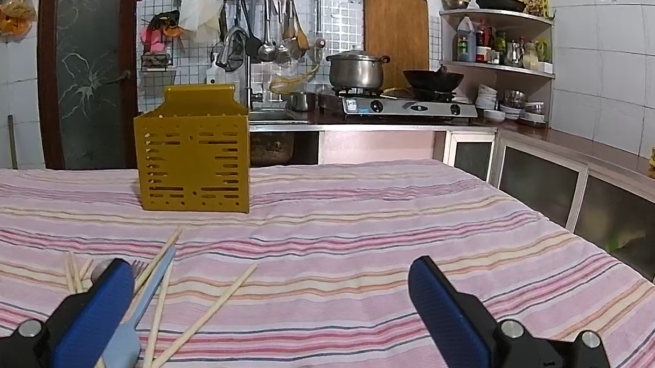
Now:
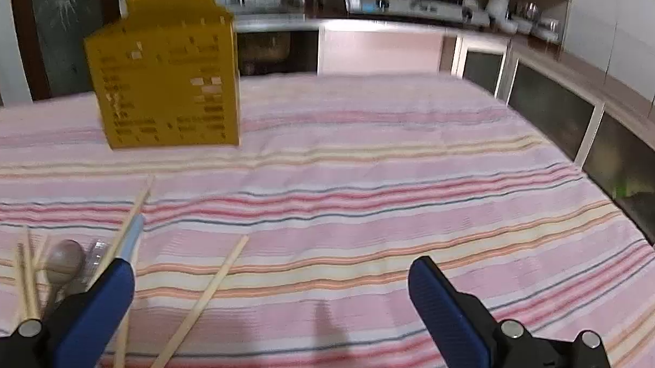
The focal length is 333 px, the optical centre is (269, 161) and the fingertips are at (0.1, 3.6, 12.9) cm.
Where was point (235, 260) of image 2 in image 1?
[246, 278]
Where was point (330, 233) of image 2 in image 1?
[319, 263]
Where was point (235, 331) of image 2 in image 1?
[244, 319]
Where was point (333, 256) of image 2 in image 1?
[320, 276]
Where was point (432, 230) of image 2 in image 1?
[400, 261]
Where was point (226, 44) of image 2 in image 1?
[243, 133]
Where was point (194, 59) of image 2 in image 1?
[219, 141]
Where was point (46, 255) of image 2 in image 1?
[90, 270]
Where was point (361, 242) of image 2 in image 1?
[342, 269]
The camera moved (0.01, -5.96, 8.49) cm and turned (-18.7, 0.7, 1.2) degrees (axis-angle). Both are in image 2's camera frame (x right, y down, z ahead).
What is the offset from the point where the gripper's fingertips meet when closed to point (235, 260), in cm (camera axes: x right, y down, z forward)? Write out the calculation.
Same point in image 1: (246, 278)
Lens distortion: small
Corrected for the turn = (246, 278) rotated by (18.7, -0.7, -1.2) degrees = (245, 165)
Shift in y = 165 - 260 = -95 px
Pixels from centre = 165 - 161 = 4 px
Depth = (focal length * move down - pixels from centre * move ahead) / shift = (333 * (-5.96) - 4 * 8.49) / (-95) = (-1984.68 - 33.96) / (-95) = -2018.64 / (-95) = 21.2 cm
Right of the camera ≈ -2.3 cm
Down from the camera ≈ 6.5 cm
From the fingertips = (right, down, depth) - fingertips = (-2.3, 6.5, 21.2) - (0.1, 3.6, 12.9) = (-2.4, 2.9, 8.3) cm
If I closed now, would that point be between the fingertips? no
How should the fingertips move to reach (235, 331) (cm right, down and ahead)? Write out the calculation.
Same point in image 1: (244, 319)
Lens distortion: noticeable, but triangulation still works here
Corrected for the turn = (244, 319) rotated by (18.7, -0.7, -1.2) degrees = (244, 201)
Shift in y = 201 - 331 = -130 px
Pixels from centre = 201 - 161 = 40 px
Depth = (focal length * move down - pixels from centre * move ahead) / shift = (333 * (-5.96) - 40 * 8.49) / (-130) = (-1984.68 - 339.6) / (-130) = -2324.28 / (-130) = 17.9 cm
Right of the camera ≈ -2.0 cm
Down from the camera ≈ 10.2 cm
From the fingertips = (right, down, depth) - fingertips = (-2.0, 10.2, 17.9) - (0.1, 3.6, 12.9) = (-2.1, 6.6, 5.0) cm
If I closed now, would that point be between the fingertips? no
